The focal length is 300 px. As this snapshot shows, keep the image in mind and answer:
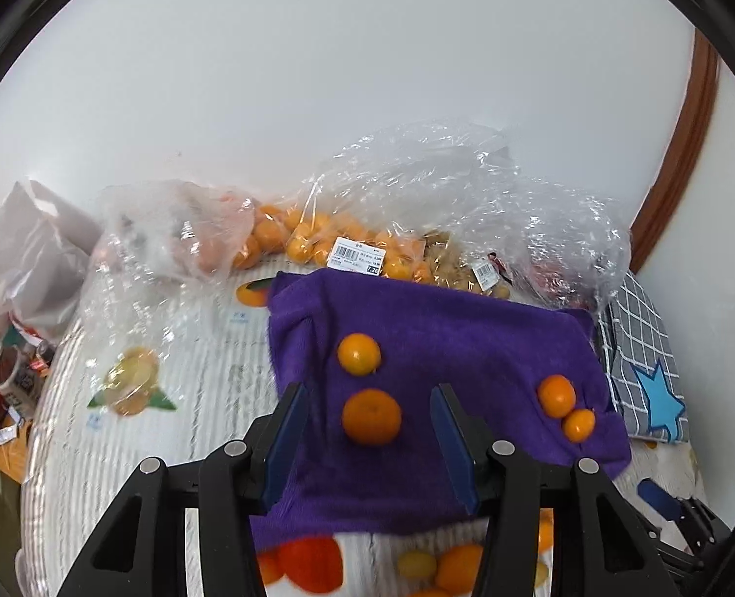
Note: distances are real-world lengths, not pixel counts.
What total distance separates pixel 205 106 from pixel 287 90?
0.104 m

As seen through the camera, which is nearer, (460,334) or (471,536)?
(471,536)

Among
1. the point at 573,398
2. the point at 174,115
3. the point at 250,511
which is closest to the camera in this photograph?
the point at 250,511

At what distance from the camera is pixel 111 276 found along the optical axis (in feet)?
0.596

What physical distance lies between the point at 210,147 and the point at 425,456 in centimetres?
41.1

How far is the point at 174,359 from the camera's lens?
21.6 centimetres

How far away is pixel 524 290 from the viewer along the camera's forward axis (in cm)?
34.6

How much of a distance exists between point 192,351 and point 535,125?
1.687 feet

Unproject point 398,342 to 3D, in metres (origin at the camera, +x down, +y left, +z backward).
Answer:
(0.042, -0.029, -0.280)

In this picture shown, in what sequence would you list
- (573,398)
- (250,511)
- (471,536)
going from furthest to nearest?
1. (573,398)
2. (471,536)
3. (250,511)

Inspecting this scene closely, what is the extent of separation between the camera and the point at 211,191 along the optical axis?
0.328 meters

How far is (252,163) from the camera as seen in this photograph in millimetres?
335

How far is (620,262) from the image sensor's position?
30.3cm

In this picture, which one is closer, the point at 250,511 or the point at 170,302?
the point at 250,511

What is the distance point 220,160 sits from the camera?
32.4cm

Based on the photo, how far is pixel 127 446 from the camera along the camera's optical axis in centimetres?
15.1

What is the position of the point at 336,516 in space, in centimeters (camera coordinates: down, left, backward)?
(12.3, 1.8, -13.8)

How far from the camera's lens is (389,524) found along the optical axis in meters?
0.148

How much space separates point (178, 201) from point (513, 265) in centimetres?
38.0

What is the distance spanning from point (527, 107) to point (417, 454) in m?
0.453

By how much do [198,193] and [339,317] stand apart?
182mm

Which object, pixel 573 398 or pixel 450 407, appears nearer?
pixel 450 407

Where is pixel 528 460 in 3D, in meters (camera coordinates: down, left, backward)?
(0.044, -0.045, -0.066)
